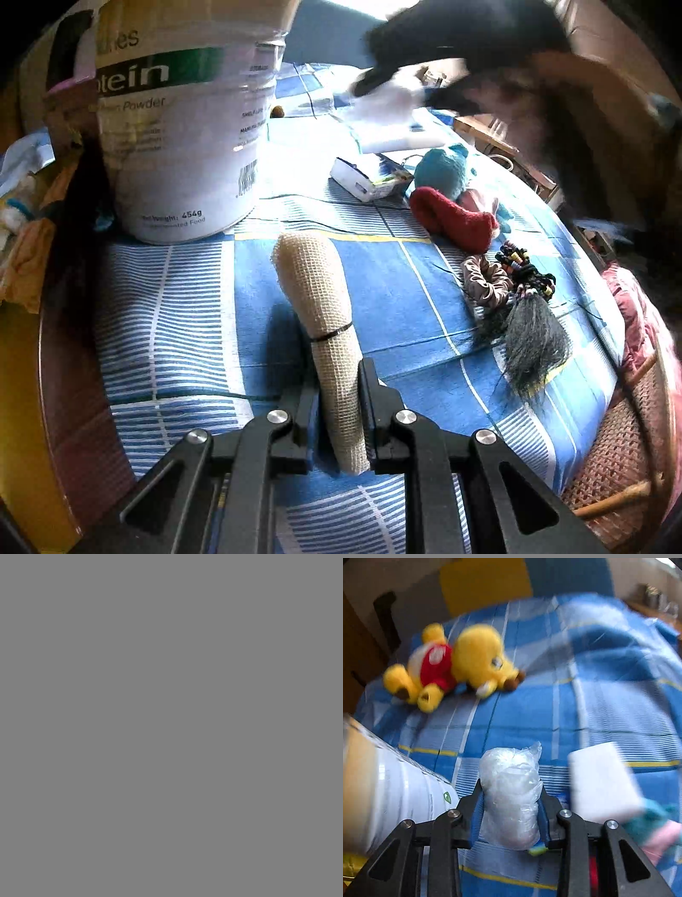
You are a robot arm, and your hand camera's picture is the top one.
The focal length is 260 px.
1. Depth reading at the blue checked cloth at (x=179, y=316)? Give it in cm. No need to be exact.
12 cm.
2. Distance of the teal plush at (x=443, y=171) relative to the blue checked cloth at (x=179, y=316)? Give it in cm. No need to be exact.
26 cm.
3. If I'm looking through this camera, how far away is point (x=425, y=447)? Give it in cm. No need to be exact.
6 cm.
